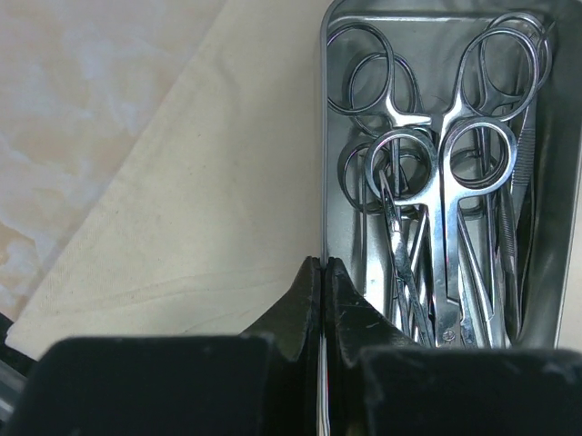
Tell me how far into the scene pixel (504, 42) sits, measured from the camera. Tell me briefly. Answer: The distance between the lens and pixel (504, 42) is 146 mm.
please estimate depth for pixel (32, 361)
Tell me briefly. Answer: Pixel (32, 361) is at a depth of 219 mm.
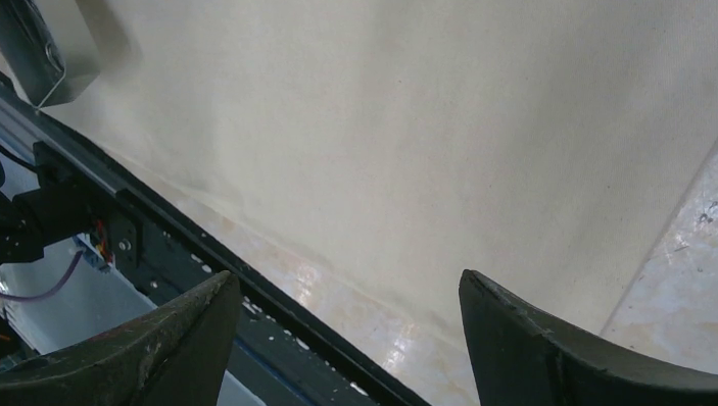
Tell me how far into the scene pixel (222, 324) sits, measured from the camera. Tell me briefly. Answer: The distance between the lens and pixel (222, 324) is 129 mm.
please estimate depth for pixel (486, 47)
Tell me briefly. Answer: Pixel (486, 47) is at a depth of 222 mm.
